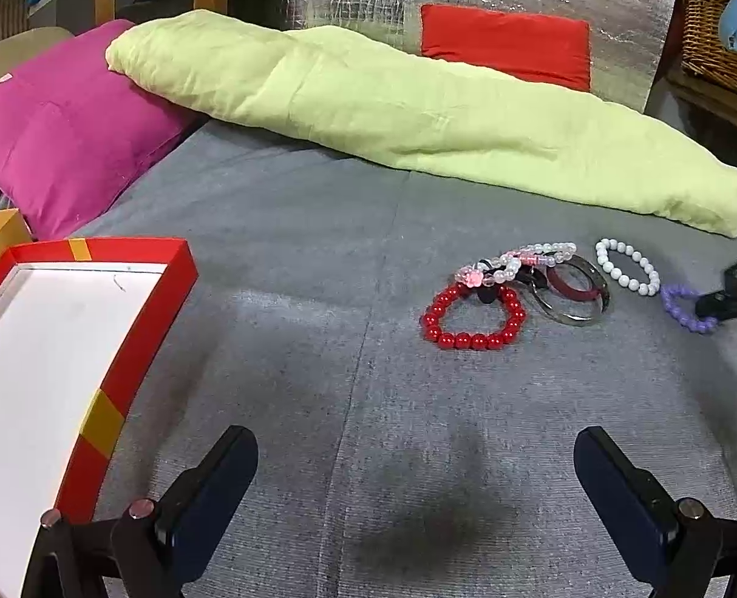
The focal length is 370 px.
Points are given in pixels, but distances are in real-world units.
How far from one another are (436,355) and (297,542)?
119 millimetres

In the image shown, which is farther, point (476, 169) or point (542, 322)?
point (476, 169)

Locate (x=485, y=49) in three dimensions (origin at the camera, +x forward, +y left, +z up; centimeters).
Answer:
(67.2, -24.1, 56.8)

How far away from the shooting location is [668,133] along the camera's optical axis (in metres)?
0.347

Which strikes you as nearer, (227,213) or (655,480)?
(655,480)

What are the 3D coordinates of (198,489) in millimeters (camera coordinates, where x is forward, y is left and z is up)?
(74, 42, -44)

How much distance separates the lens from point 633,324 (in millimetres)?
213

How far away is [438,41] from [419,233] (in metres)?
0.697

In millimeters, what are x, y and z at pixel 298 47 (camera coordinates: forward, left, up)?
(333, 84, 273)

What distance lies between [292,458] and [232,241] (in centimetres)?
18.0

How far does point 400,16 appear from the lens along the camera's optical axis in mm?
720

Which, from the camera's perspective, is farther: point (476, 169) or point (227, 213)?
point (476, 169)

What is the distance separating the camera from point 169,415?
0.164 metres

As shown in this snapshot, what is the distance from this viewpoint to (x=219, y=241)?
0.895ft

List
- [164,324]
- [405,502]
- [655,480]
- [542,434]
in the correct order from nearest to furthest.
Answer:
[655,480] → [405,502] → [542,434] → [164,324]

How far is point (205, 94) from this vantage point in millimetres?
333

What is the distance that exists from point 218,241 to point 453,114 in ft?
0.826

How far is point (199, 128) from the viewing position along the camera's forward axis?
1.321ft

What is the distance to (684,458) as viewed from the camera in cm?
13.6

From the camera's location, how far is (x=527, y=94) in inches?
14.15

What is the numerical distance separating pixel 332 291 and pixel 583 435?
0.563ft

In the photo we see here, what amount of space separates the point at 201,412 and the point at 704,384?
1.017ft

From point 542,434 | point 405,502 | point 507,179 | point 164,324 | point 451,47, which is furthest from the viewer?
point 451,47
